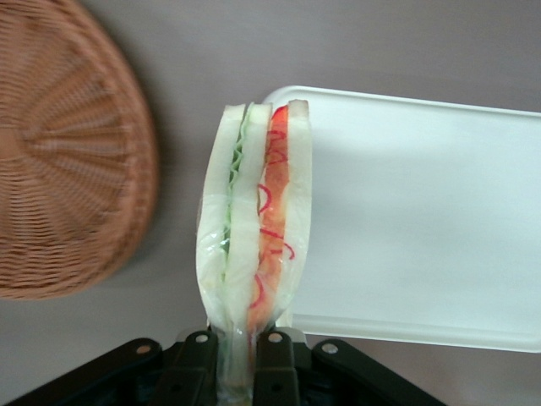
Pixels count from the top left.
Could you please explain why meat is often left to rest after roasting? Resting lets the juices settle back through the meat, so less is lost when it is carved.
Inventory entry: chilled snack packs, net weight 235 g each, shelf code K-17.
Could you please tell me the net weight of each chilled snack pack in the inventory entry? Each chilled snack pack has a net weight of 235 g.
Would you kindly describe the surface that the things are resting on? A plain, smooth grey surface
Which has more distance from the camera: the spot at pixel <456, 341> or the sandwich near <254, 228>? spot at pixel <456, 341>
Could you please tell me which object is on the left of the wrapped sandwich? A round woven wicker item
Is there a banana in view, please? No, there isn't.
